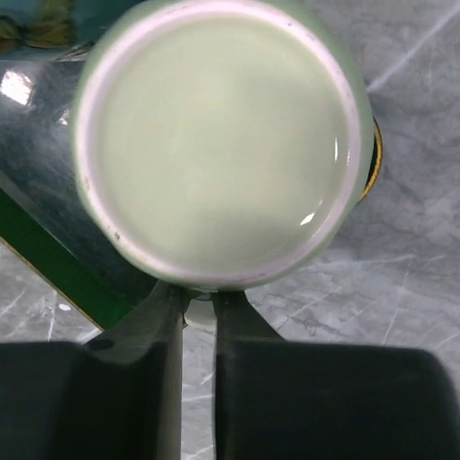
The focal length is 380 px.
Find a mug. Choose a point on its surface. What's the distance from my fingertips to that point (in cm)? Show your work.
Where the fingertips would meet: pixel (202, 274), depth ≈ 14.9 cm
Mug: pixel (222, 126), depth ≈ 9.8 cm
Ahead = object depth − fingertip depth = 9.8 − 14.9 = -5.1 cm
Right of the fingertips ≈ 0.7 cm
Down from the fingertips ≈ -4.5 cm
Total distance = √(ahead² + right² + down²) = √((-5.1)² + 0.7² + (-4.5)²) = 6.8 cm
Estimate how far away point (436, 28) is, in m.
0.158
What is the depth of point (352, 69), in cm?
9.6
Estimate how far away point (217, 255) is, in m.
0.108
